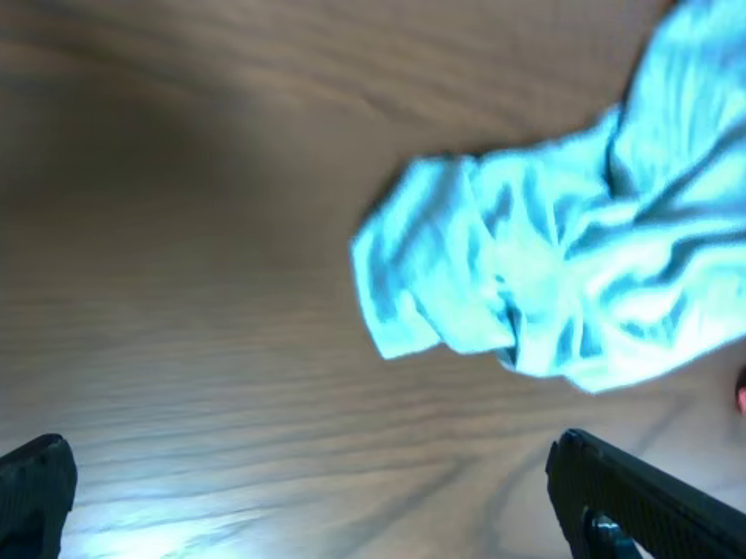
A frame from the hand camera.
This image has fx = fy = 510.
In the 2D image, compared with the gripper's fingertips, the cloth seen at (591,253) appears higher.
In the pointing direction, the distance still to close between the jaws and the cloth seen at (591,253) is 19.6 cm.
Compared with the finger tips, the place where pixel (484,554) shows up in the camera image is lower.
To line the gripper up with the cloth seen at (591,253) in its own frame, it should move 16.0 cm to the right and 4.1 cm down.
